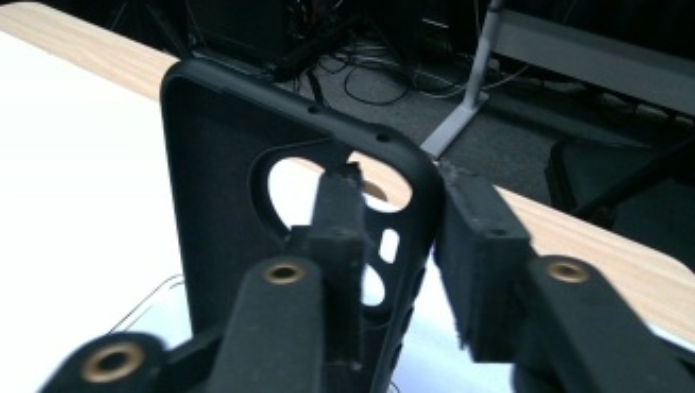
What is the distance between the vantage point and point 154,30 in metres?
1.528

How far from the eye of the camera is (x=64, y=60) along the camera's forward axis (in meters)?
0.451

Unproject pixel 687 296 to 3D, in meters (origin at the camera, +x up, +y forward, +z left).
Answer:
(-0.069, 0.312, -0.234)

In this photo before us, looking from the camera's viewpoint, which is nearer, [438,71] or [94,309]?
[94,309]

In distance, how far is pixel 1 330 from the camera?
0.783 feet

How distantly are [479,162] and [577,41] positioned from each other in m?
0.471

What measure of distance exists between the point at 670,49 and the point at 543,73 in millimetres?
455

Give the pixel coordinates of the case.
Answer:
[219,183]

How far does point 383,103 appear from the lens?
1.694 meters

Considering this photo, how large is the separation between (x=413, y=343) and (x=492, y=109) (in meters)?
1.606

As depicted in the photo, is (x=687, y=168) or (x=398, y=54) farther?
(x=398, y=54)

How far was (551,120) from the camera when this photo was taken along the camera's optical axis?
1.697 metres

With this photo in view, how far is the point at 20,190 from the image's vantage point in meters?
0.313

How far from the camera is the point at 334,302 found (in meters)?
0.078

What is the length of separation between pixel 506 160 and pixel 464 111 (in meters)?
0.258

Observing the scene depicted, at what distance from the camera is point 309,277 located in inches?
2.81

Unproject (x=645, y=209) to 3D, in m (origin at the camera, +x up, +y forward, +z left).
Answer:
(-0.020, 0.717, -0.473)

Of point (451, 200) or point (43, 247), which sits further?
point (43, 247)
